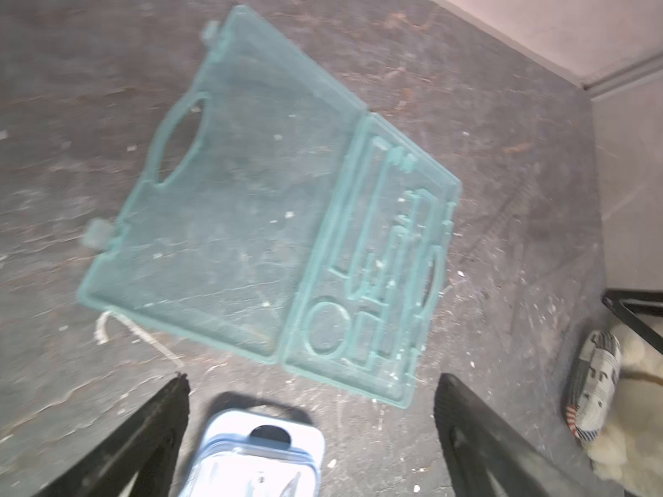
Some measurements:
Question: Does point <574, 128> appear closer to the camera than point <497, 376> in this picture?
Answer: No.

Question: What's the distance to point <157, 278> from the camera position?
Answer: 203 millimeters.

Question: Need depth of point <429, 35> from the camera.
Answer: 365 millimeters.

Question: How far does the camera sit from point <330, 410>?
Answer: 267 millimeters.

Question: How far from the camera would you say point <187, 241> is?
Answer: 214 millimeters.

